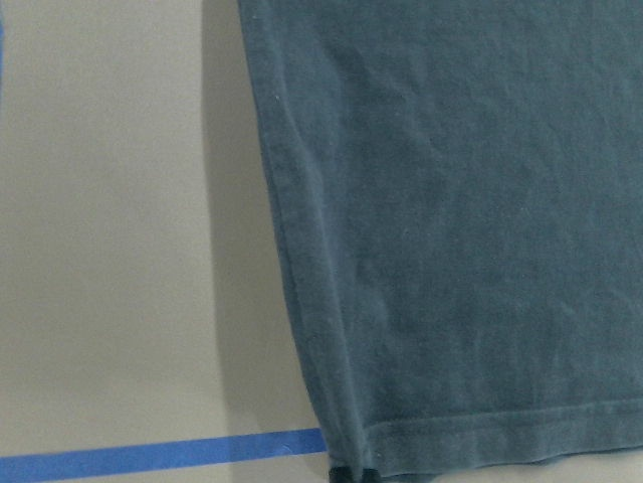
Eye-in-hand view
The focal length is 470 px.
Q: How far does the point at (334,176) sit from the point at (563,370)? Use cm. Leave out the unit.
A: 14.4
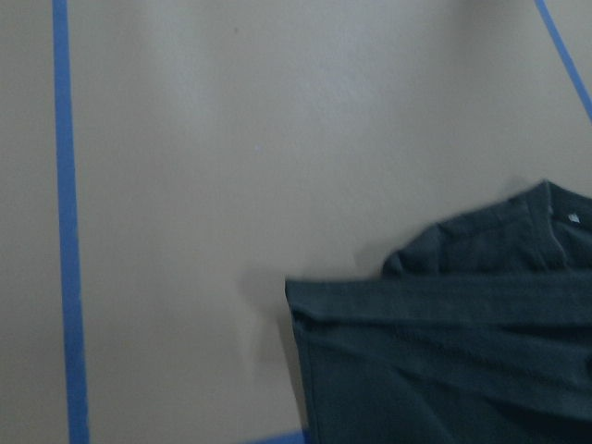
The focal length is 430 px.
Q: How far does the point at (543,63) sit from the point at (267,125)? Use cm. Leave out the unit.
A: 25.1
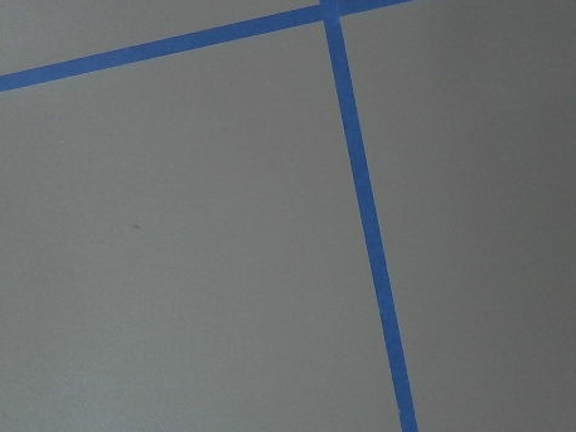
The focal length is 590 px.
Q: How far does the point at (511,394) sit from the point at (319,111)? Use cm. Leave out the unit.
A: 21.5
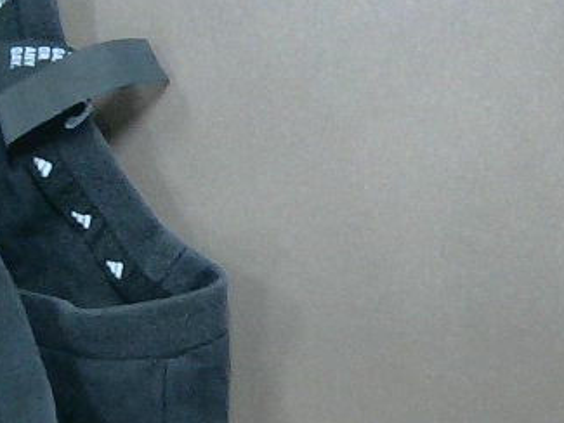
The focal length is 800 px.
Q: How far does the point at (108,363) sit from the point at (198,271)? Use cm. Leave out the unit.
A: 3.6
